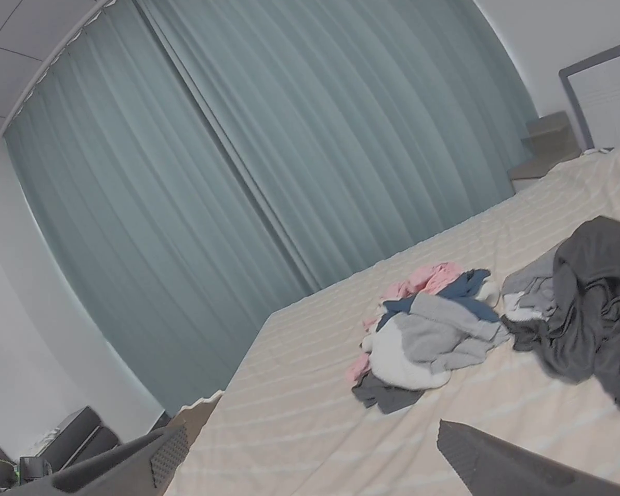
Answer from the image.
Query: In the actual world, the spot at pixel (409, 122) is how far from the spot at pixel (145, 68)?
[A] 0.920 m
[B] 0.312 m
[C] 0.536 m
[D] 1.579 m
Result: D
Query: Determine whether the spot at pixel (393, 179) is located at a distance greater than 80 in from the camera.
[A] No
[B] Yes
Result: A
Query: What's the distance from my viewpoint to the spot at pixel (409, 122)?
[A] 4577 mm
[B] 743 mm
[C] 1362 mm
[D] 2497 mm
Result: C
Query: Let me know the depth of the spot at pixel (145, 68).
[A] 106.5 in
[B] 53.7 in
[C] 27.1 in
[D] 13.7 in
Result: B
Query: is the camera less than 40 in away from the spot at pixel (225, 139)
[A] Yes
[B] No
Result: B
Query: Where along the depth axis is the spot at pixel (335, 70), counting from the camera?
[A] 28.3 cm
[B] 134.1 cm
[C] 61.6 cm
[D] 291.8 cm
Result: B
